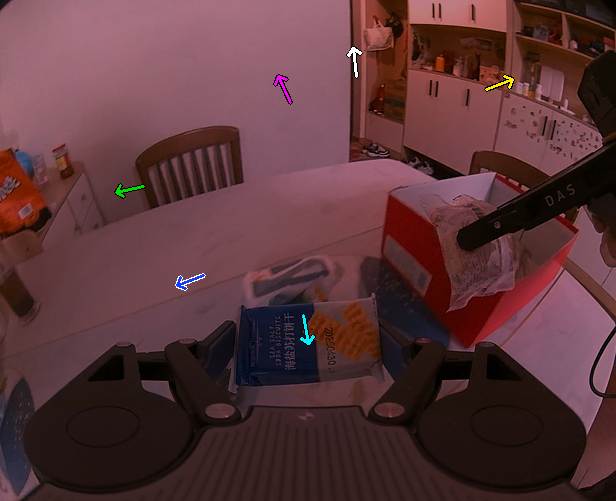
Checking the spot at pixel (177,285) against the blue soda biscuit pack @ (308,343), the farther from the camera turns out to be the spot at pixel (177,285).
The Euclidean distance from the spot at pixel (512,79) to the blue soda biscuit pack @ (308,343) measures 231.8 cm.
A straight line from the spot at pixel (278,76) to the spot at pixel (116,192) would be 88.0 cm long.
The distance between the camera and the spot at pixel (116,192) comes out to 104.5 cm.
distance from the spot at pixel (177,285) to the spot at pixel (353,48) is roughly 323.0 cm
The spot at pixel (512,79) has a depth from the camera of 135.6 cm.
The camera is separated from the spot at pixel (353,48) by 253.3 cm.
